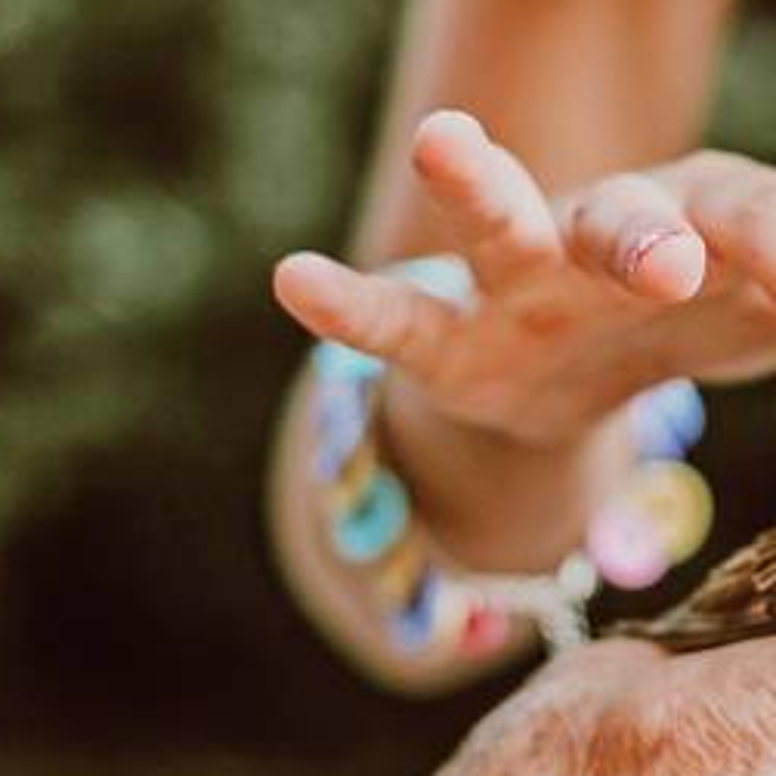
Question: width check, the beaded bracelet vs 2.2 cm: is it wider
(Y/N)
Answer: Y

Question: How far is the beaded bracelet from me, looking through this camera in centimeters?
Answer: 44.6

